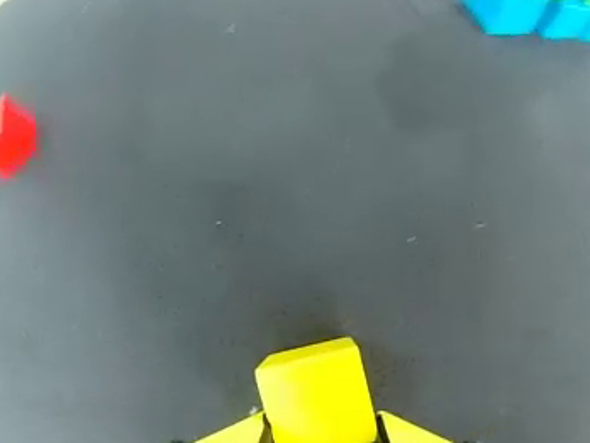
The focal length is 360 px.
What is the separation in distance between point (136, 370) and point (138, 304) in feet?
0.09

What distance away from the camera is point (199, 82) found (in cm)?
15.5

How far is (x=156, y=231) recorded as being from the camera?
138mm

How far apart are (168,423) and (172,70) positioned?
0.523ft

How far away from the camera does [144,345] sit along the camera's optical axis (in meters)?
0.13

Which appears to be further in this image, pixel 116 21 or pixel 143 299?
pixel 116 21

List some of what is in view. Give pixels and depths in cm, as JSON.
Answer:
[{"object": "loose yellow cube", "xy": [311, 398], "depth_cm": 8.9}]

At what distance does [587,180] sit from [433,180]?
0.08 metres

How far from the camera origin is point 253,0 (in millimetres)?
168

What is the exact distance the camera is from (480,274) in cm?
11.9

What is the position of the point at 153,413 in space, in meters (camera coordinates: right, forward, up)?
(-0.058, 0.119, -0.073)

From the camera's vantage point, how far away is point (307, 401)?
0.09m

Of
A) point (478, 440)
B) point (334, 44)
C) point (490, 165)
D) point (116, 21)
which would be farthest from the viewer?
point (116, 21)

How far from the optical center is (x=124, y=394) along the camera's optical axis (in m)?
0.12

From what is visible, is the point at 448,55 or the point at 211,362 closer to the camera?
the point at 211,362

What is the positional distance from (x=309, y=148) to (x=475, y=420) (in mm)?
123

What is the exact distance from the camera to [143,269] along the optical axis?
135 mm

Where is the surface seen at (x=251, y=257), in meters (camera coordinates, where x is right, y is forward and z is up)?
(-0.016, 0.131, -0.013)
